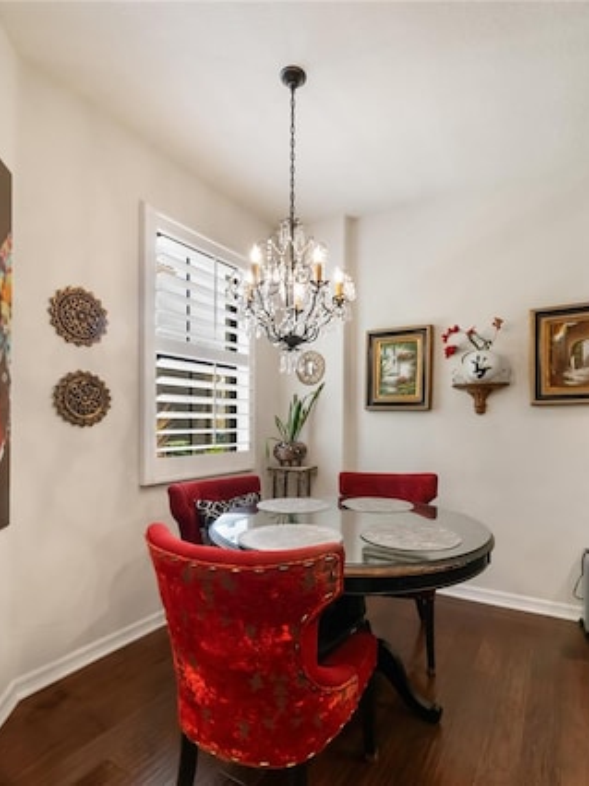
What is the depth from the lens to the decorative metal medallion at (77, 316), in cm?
210.7
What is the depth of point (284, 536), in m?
1.538
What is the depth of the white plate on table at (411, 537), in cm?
154.0
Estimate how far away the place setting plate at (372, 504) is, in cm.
209.4
